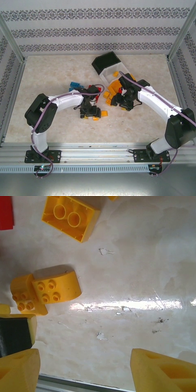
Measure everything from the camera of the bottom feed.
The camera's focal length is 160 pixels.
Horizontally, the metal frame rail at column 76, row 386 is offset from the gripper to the left.
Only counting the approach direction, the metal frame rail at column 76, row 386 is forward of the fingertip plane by 12.5 cm.
